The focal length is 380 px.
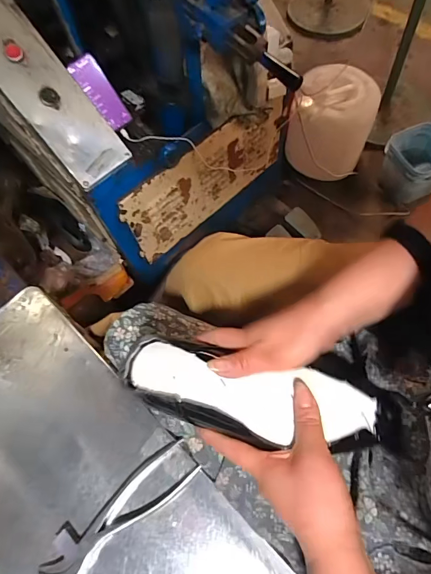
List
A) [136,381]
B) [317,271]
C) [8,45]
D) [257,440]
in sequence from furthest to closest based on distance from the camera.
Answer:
[8,45] → [317,271] → [136,381] → [257,440]

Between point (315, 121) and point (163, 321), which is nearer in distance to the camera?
point (163, 321)

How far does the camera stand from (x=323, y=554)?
270 millimetres

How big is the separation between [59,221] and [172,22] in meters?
0.58

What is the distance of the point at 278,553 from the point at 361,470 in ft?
0.41

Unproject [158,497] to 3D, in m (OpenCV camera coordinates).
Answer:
(-0.064, 0.237, 0.446)

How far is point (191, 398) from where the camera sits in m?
0.37

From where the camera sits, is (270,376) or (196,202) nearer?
(270,376)

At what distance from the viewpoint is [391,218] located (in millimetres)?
1412

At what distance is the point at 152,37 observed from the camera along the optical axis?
792 mm

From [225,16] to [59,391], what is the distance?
0.61m

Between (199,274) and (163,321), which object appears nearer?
(163,321)

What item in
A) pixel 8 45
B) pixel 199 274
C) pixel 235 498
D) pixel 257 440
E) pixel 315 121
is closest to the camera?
pixel 257 440

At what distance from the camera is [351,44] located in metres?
1.85

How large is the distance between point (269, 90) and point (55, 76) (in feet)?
1.57

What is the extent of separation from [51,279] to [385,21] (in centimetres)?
208.6

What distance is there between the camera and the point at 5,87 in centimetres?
73.2

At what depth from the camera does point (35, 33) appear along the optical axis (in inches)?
28.57

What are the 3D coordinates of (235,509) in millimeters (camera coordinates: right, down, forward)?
(22, 237, 417)

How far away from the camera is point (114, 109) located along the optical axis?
86.7cm

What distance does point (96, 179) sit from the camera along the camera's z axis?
80.4 centimetres

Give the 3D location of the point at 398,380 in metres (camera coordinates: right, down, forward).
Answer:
(0.169, 0.086, 0.347)

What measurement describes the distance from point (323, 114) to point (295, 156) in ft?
0.56
